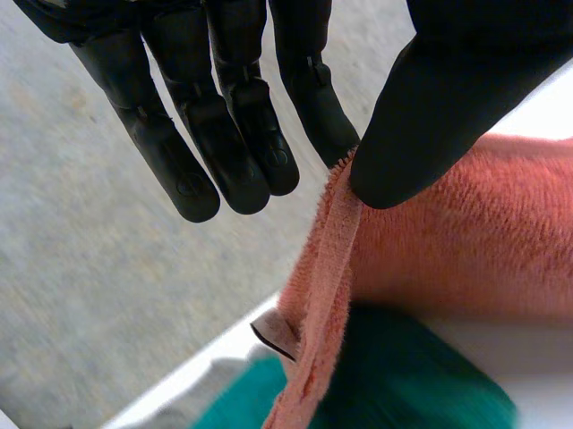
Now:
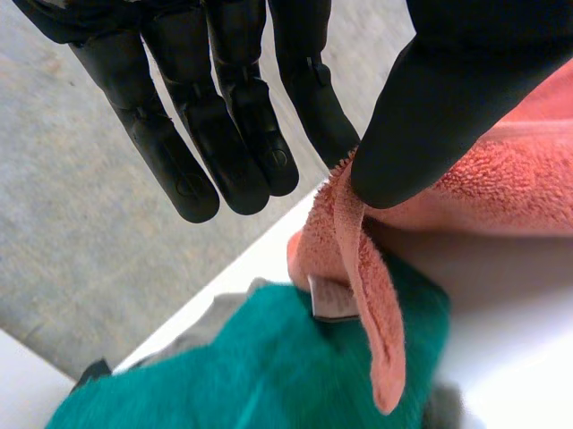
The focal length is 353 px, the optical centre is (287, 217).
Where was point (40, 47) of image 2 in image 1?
[68, 83]
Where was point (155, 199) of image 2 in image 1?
[161, 244]
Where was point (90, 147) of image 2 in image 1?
[101, 184]
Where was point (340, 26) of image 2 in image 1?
[372, 80]
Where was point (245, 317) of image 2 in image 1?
[236, 398]
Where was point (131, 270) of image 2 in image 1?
[125, 320]
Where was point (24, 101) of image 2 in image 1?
[43, 133]
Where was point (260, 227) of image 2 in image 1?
[273, 284]
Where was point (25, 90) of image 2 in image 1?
[46, 123]
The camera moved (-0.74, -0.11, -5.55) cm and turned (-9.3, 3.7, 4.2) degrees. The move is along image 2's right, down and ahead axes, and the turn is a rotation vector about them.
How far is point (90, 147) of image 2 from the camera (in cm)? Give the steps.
In image 1: (101, 184)
Lens distortion: small
Without the rotation = (101, 184) rotated by (9.3, -3.7, -4.2) degrees = (61, 138)
Parallax in x = 61 − 90 = -29 px
Pixels from centre = 61 − 287 = -226 px
Depth = (focal length × move right − pixels from centre × move ahead) / parallax = (353 × (-0.74) − (-226) × (-5.55)) / (-29) = (-261.22 − 1254.3) / (-29) = -1515.52 / (-29) = 52.3 cm
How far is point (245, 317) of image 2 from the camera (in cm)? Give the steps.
In image 1: (236, 398)
Lens distortion: small
Without the rotation = (236, 398) rotated by (9.3, -3.7, -4.2) degrees = (227, 336)
Parallax in y = 336 − 317 = 19 px
Pixels from centre = 336 − 217 = 119 px
Depth = (focal length × move down − pixels from centre × move ahead) / parallax = (353 × (-0.11) − 119 × (-5.55)) / 19 = (-38.83 − (-660.45)) / 19 = 621.62 / 19 = 32.7 cm
